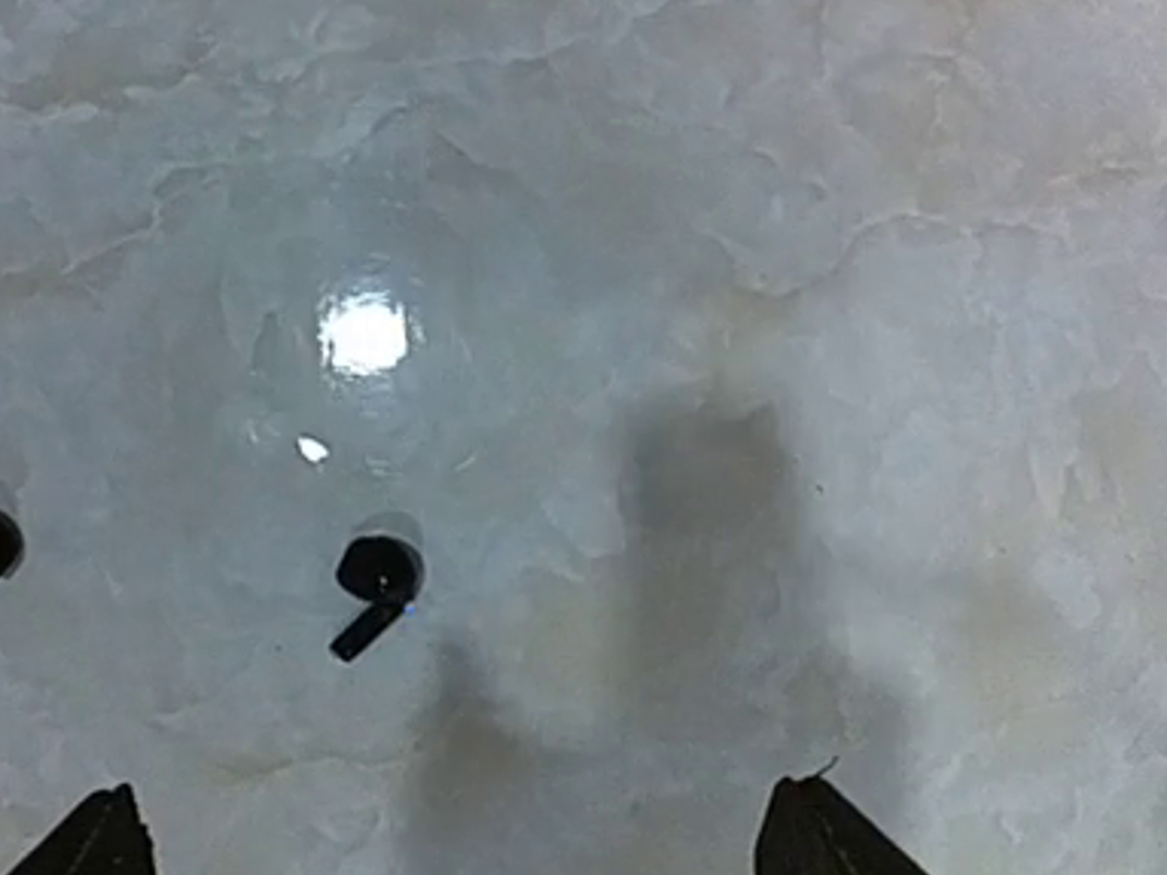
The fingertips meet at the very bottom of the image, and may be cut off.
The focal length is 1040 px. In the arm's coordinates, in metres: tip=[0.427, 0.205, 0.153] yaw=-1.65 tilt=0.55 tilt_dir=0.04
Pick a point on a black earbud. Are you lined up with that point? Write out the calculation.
Black earbud: at (382, 571)
Spot straight below the gripper: (495, 610)
Error right in the picture ≈ -0.025 m
Error up in the picture ≈ 0.010 m
Picture right, in the arm's axes = (cos(yaw), sin(yaw)) = (cos(-1.65), sin(-1.65)) = (-0.079, -0.997)
Picture up, in the arm's axes = (-sin(yaw), cos(yaw)) = (0.997, -0.079)
Move = error right × picture right + error up × picture up = -0.025 × (-0.079, -0.997) + 0.010 × (0.997, -0.079) = (0.012, 0.024) m
Goal = tip + move = (0.427, 0.205) + (0.012, 0.024) = (0.439, 0.229) m
Length of the move = √(0.012² + 0.024²) = 0.027 m
Lined up (within 0.02 m)? 0.027 ≥ 0.02, so no
